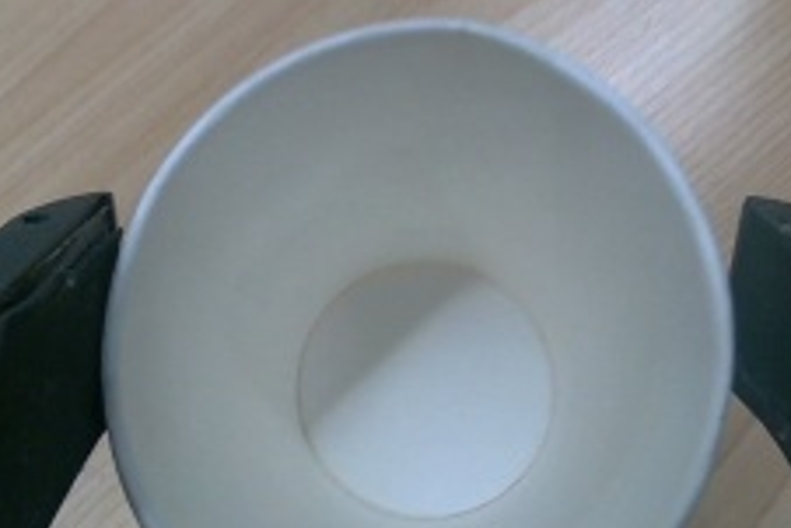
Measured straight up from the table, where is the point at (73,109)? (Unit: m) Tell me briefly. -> Measured up from the table, the point at (73,109) is at 0.000 m.
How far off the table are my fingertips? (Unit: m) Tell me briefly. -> The tool tip's height over the table is 0.056 m.
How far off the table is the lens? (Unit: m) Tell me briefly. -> The lens's height over the table is 0.164 m.
